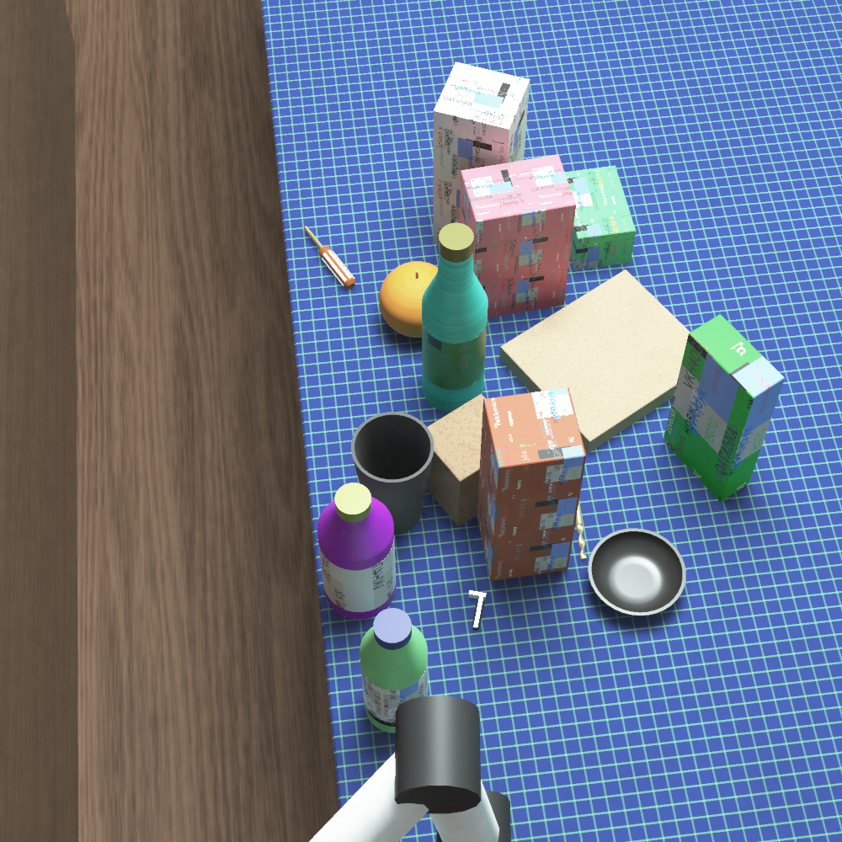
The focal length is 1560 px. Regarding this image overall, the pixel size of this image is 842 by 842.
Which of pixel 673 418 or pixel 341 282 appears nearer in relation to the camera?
pixel 673 418

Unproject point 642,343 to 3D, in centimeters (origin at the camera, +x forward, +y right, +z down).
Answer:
(152.9, 21.7, -7.5)

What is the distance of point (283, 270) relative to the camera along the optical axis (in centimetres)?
255.8

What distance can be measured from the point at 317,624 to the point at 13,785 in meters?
0.60

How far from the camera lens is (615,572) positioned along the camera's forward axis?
4.640 feet

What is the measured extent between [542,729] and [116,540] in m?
1.10

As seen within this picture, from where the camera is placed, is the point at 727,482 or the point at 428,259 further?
the point at 428,259

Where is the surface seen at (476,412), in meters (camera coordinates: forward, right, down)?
(1.413, 0.051, -0.008)

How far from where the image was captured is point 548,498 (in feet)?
4.27

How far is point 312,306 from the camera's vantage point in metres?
1.58

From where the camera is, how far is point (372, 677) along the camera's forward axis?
4.103 ft

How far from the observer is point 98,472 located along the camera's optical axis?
7.714 feet

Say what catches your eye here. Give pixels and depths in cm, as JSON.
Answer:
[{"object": "box", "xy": [722, 407], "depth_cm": 136.2}, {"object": "bottle", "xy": [391, 666], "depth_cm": 123.6}]

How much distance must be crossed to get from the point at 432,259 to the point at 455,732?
2.446 feet

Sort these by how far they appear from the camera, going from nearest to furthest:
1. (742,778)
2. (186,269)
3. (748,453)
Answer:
(742,778) < (748,453) < (186,269)

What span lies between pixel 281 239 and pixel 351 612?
130.9 centimetres

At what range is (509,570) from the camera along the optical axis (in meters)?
1.40

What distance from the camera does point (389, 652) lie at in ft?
4.03
